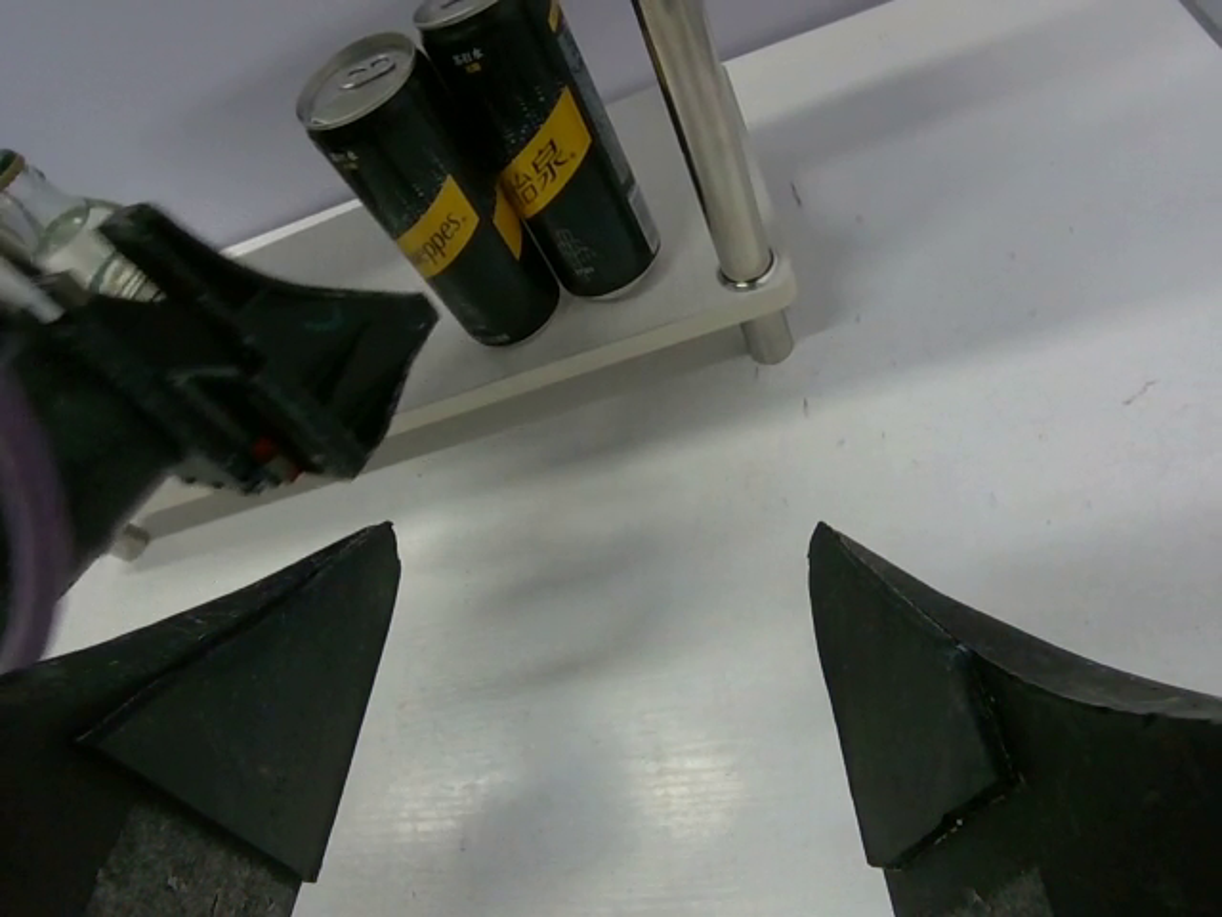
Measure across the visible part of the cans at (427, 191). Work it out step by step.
True size ~ 14.8 cm
Opposite edges: (340, 52), (520, 341)
Size in pixels = sqrt((520 - 340)**2 + (341 - 52)**2) = 340 px
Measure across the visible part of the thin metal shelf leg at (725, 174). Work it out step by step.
True size ~ 2.6 cm
Opposite edges: (694, 185), (752, 166)
Size in pixels = sqrt((752 - 694)**2 + (185 - 166)**2) = 61 px
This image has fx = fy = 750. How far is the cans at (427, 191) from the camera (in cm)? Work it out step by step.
Depth = focal length * true size / size in pixels = 750 * 14.8 / 340 = 32.6 cm
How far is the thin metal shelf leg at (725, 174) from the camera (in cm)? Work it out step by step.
Depth = focal length * true size / size in pixels = 750 * 2.6 / 61 = 32.0 cm
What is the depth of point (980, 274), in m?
0.40
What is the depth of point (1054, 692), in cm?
6.9
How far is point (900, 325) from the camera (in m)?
0.40
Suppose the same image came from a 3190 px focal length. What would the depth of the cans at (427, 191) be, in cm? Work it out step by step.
Depth = focal length * true size / size in pixels = 3190 * 14.8 / 340 = 138.9 cm
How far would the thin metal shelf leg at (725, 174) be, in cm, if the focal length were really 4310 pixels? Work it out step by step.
Depth = focal length * true size / size in pixels = 4310 * 2.6 / 61 = 183.7 cm
